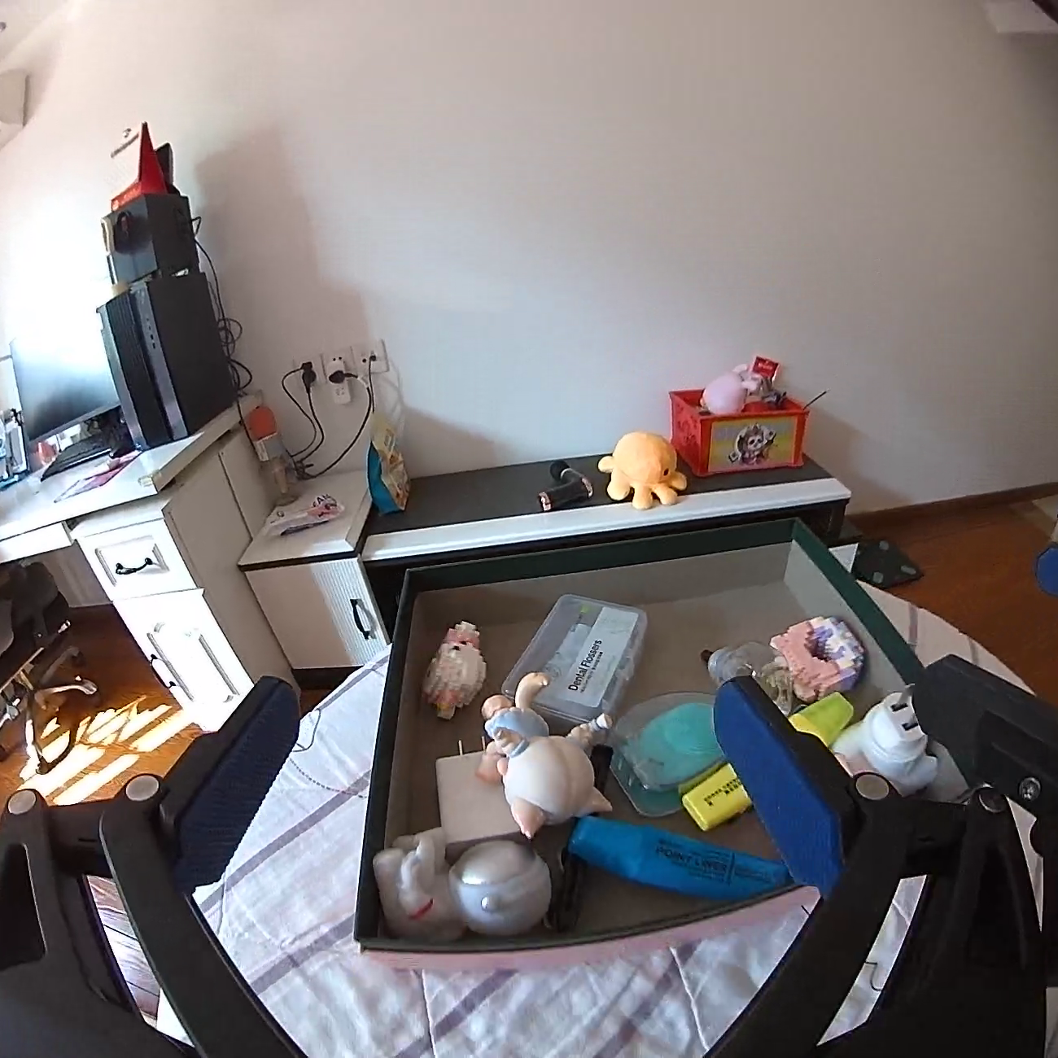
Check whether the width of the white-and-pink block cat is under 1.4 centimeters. No.
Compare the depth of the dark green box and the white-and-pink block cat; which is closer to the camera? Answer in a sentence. Of the dark green box and the white-and-pink block cat, the one in front from the camera's view is the white-and-pink block cat.
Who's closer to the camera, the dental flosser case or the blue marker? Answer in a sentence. Depth-wise, of the dental flosser case and the blue marker, the nearer is the blue marker.
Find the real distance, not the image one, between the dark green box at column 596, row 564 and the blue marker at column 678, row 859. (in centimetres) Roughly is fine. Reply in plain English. Straight-line distance, the dark green box to the blue marker: 20 centimeters.
